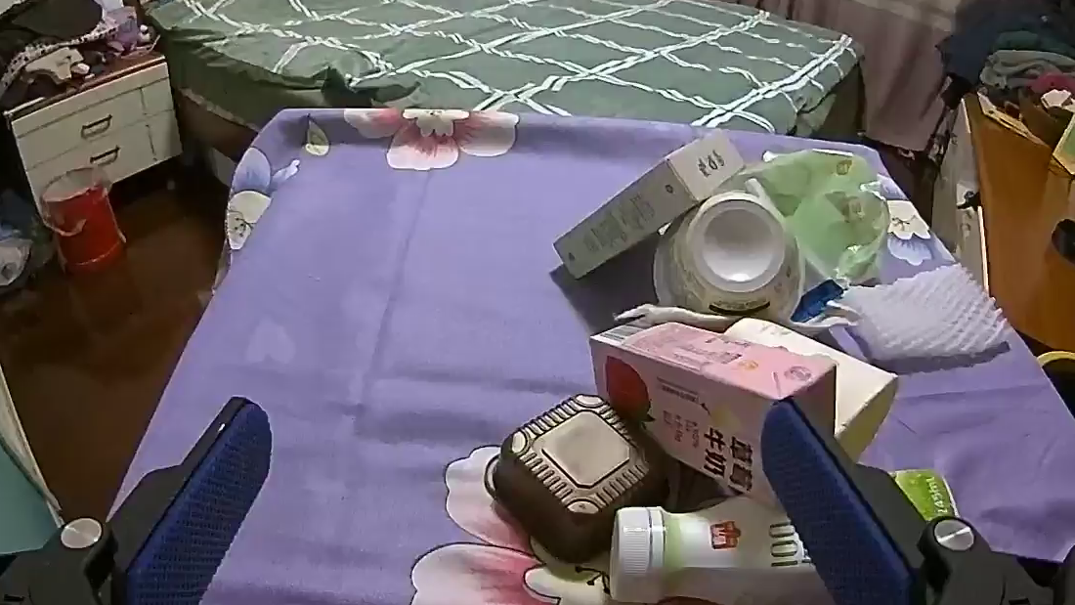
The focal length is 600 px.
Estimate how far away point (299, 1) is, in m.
1.870
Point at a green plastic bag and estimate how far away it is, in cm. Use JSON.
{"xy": [824, 194], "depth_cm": 43.5}
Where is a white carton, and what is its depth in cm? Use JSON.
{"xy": [699, 168], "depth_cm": 33.0}
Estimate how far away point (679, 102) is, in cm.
118.4
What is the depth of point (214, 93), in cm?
161.5
